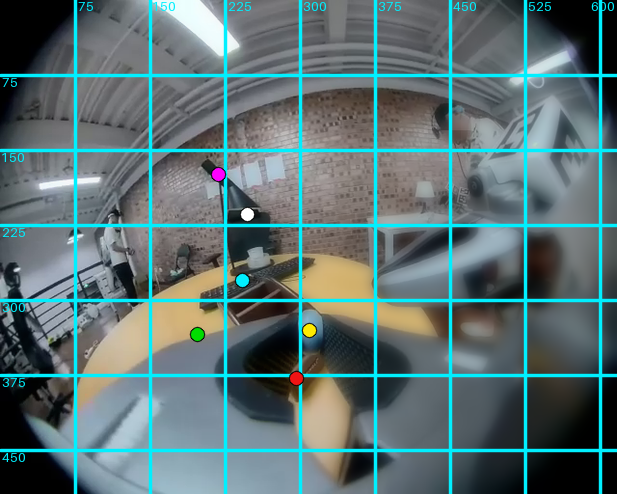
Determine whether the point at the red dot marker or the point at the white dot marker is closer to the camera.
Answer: point at the red dot marker
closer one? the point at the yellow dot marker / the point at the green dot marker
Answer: point at the yellow dot marker
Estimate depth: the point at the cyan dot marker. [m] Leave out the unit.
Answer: 0.509
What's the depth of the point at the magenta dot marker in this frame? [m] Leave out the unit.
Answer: 0.526
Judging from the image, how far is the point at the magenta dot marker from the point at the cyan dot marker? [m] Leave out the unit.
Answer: 0.456
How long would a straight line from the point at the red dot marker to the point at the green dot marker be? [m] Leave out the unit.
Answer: 0.304
